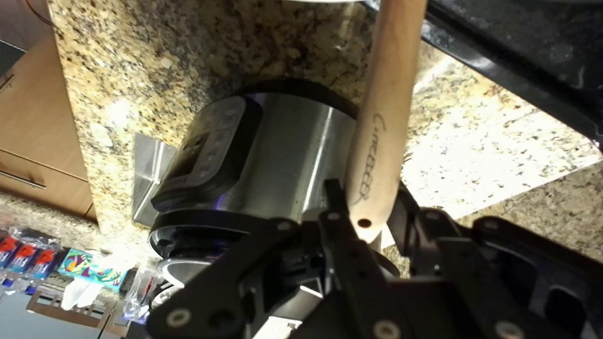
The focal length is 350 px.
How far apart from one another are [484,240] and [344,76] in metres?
0.278

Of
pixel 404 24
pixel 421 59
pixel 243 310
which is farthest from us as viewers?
pixel 421 59

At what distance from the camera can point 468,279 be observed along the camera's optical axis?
0.285 feet

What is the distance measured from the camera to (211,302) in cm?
8.6

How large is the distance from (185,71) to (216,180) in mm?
191

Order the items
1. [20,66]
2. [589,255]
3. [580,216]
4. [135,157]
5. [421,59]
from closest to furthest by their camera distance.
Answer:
[421,59]
[589,255]
[580,216]
[135,157]
[20,66]

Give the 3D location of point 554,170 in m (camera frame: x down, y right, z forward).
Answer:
(0.000, 0.300, 0.414)

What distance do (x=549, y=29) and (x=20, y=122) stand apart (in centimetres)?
146.1

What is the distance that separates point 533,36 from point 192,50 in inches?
12.43

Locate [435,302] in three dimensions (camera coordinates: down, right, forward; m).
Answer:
(0.034, 0.033, 0.088)

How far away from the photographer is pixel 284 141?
12.36 inches

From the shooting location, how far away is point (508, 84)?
0.257 meters

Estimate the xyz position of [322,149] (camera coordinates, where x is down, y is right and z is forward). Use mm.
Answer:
(-19, 17, 320)

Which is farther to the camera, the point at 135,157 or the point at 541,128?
the point at 135,157

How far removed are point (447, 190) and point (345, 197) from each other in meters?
0.396

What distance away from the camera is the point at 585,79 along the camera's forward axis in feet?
0.821

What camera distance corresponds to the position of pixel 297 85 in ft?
1.197

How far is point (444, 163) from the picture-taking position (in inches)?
17.58

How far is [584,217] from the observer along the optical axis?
14.85 inches

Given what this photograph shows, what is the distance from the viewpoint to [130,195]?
77.4 cm

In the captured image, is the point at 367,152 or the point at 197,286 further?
the point at 367,152

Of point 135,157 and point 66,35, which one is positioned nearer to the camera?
point 66,35

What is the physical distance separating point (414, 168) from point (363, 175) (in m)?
0.344
